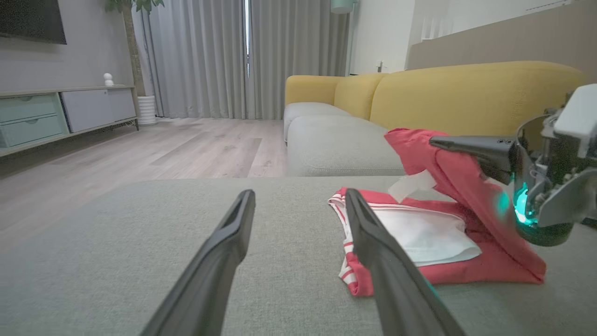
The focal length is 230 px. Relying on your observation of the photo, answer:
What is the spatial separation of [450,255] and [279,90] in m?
3.627

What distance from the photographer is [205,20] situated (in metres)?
3.138

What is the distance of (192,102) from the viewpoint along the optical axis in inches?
139.00

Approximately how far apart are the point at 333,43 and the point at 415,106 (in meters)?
2.777

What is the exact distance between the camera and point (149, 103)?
110.69 inches

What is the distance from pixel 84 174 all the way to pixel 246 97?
254.7 centimetres

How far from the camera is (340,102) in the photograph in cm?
242.6

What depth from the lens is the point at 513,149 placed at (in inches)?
8.26

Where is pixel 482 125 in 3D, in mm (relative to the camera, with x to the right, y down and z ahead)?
(591, -169, 712)

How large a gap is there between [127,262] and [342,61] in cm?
377.9

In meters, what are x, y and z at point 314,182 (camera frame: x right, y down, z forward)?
(0.032, 0.010, 0.466)

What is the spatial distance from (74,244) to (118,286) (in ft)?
0.404

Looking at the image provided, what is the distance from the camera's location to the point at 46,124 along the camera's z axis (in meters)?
1.521

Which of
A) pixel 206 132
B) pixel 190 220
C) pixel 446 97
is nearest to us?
pixel 190 220

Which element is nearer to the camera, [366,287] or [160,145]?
[366,287]

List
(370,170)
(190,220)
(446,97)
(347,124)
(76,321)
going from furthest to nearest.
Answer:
(347,124) → (446,97) → (370,170) → (190,220) → (76,321)

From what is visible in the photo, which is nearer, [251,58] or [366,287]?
[366,287]

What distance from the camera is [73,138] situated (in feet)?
7.189

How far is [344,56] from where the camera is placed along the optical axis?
11.160ft

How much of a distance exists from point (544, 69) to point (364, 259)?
90.1cm

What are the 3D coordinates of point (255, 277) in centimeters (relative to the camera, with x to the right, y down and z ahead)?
(-4.5, 10.3, 23.4)

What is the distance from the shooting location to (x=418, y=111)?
1071 mm

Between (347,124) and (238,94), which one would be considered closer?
(347,124)
